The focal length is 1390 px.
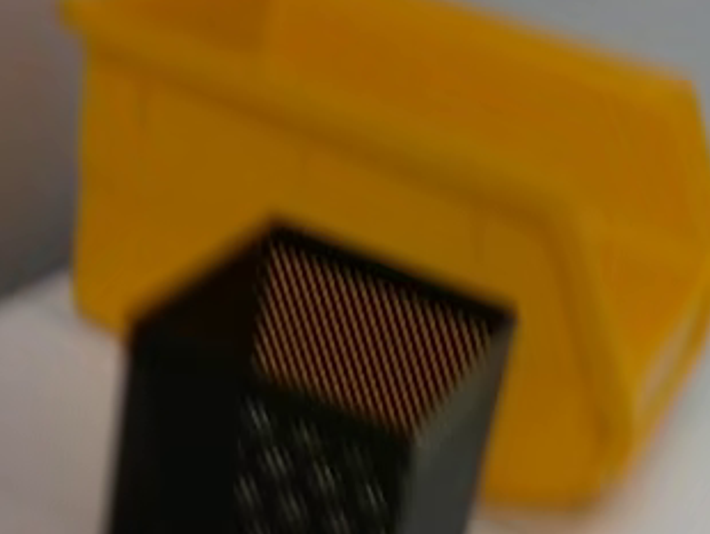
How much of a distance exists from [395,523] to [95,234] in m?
0.224

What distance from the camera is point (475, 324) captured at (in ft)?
1.132

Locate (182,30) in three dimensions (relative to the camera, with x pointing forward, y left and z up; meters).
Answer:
(0.497, 0.061, 0.084)

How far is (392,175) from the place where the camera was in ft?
1.373

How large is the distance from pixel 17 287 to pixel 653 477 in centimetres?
28.1

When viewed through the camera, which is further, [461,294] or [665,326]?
[665,326]

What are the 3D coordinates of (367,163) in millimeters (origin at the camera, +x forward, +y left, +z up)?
(421, -4, 31)

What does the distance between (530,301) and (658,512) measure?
108 mm

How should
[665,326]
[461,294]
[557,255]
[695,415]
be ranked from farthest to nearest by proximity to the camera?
[695,415]
[665,326]
[557,255]
[461,294]

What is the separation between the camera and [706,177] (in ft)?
1.658

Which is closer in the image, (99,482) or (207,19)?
(99,482)

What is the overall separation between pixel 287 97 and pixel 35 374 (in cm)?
13.3

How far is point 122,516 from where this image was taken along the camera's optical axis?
324mm

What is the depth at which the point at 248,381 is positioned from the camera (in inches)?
11.72

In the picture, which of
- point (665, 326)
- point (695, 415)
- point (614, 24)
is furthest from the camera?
point (614, 24)

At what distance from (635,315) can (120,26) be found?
0.207m

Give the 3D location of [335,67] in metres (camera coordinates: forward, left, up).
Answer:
(0.550, 0.008, 0.079)

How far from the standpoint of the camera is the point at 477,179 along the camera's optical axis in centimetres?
40.1

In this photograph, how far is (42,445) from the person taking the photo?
443mm

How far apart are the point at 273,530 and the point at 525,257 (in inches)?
5.20

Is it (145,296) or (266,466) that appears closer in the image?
(266,466)

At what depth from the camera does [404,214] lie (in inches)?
16.63

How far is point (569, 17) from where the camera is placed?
2.498ft
